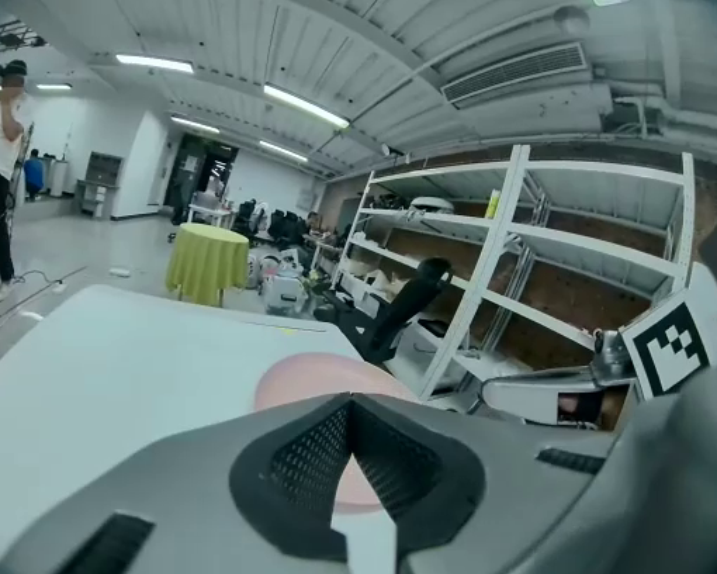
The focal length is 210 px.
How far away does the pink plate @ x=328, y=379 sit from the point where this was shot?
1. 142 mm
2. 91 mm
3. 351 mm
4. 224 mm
3
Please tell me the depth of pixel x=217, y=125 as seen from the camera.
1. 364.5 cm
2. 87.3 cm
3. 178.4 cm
1
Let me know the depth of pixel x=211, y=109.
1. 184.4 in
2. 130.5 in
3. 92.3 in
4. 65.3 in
2
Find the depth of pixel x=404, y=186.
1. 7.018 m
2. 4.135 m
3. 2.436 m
3
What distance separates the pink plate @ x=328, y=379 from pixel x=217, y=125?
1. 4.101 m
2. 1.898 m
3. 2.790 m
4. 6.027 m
4
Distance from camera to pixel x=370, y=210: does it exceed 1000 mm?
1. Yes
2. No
1
